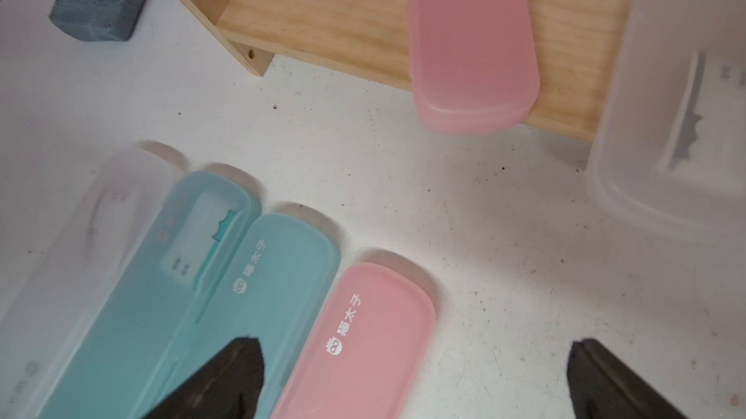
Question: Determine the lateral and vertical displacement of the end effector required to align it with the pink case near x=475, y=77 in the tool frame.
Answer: Right by 3.1 centimetres / up by 5.2 centimetres.

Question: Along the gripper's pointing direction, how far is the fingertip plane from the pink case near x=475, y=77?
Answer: 13.0 centimetres.

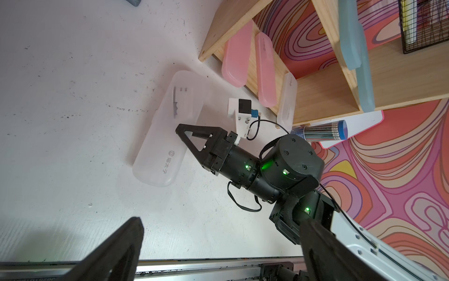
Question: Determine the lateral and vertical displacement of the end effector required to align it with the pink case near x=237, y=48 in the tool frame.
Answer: Right by 3.2 centimetres / up by 9.9 centimetres.

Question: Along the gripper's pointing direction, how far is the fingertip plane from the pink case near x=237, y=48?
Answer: 39.5 centimetres.

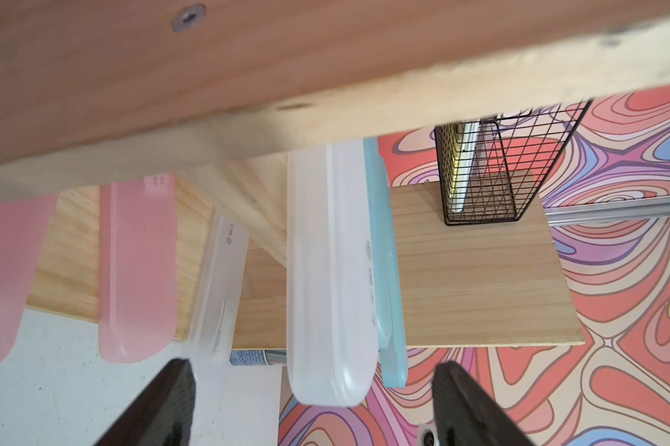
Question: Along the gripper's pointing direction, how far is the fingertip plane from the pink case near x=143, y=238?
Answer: 19.2 centimetres.

